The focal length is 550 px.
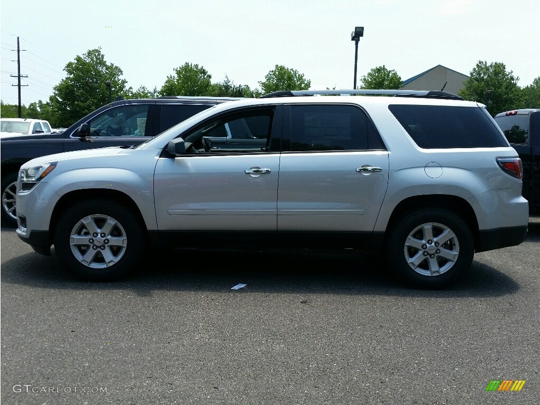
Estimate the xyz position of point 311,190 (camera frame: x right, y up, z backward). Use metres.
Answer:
(0.42, 0.12, -5.53)

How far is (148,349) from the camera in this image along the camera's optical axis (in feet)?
12.8

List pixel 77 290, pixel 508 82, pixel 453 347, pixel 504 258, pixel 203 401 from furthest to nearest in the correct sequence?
pixel 508 82
pixel 504 258
pixel 77 290
pixel 453 347
pixel 203 401

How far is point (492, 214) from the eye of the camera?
5.58 m

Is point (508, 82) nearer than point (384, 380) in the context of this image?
No

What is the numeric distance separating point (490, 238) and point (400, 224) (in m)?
0.93

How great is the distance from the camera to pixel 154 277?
5918 mm

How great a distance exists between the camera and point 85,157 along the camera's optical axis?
5.72 metres

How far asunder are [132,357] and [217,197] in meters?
2.17

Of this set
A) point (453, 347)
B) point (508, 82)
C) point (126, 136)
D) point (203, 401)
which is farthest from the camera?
point (508, 82)

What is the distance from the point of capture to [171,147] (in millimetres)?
5516

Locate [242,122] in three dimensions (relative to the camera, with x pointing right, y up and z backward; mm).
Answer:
(-288, 847, -5867)

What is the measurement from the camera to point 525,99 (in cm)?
6994

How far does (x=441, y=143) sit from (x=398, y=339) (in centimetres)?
233

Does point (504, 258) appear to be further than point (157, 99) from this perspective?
No

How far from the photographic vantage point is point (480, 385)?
11.2ft

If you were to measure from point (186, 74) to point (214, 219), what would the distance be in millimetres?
63106

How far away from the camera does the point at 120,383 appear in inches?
132

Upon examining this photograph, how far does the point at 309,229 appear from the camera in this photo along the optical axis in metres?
5.61

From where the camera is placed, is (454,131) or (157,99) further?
(157,99)

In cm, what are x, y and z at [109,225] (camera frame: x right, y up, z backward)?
(-164, -24, -564)

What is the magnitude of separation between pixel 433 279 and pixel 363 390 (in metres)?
2.53

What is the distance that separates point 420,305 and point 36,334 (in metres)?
3.27
